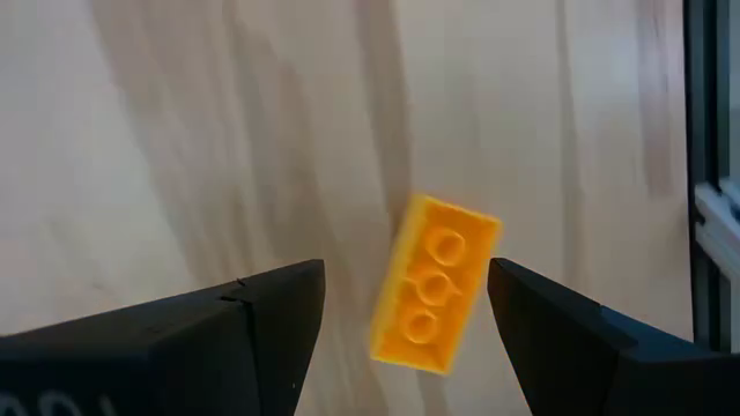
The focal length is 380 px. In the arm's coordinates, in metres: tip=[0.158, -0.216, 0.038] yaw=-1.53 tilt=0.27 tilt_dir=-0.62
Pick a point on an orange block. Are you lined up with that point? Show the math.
Orange block: at (434, 283)
Where the gripper would land: (379, 243)
Error right in the image ≈ 0.016 m
Error up in the image ≈ -0.011 m
Image right, in the arm's axes = (cos(yaw), sin(yaw)) = (cos(-1.53), sin(-1.53)) = (0.041, -0.999)
Image up, in the arm's axes = (-sin(yaw), cos(yaw)) = (0.999, 0.041)
Move = error right * image right + error up * image up = 0.016 * (0.041, -0.999) + (-0.011) * (0.999, 0.041) = (-0.010, -0.016) m
Target = tip + move = (0.158, -0.216) + (-0.010, -0.016) = (0.148, -0.232) m
Length of the move = sqrt((-0.010)^2 + (-0.016)^2) = 0.019 m
Lined up (within 0.02 m)? 0.019 < 0.02, so yes
